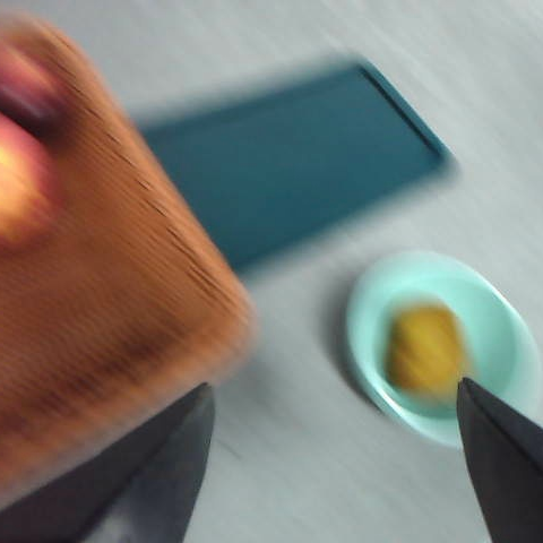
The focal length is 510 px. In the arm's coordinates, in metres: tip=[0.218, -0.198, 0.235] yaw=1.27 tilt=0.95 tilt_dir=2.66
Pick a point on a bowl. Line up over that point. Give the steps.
Bowl: pixel (503, 327)
Going straight down, the gripper lands at: (248, 518)
Gap right in the image ≈ 0.159 m
Gap up in the image ≈ 0.117 m
Image right, in the arm's axes = (cos(yaw), sin(yaw)) = (cos(1.27), sin(1.27)) = (0.296, 0.955)
Image up, in the arm's axes = (-sin(yaw), cos(yaw)) = (-0.955, 0.296)
Move = gap right × image right + gap up × image up = 0.159 × (0.296, 0.955) + 0.117 × (-0.955, 0.296) = (-0.065, 0.186) m
New position = tip + move = (0.218, -0.198) + (-0.065, 0.186) = (0.153, -0.012) m
Length of the move = √((-0.065)² + 0.186²) = 0.197 m
Lined up before the move (within 0.02 m)? 0.197 ≥ 0.02, so no
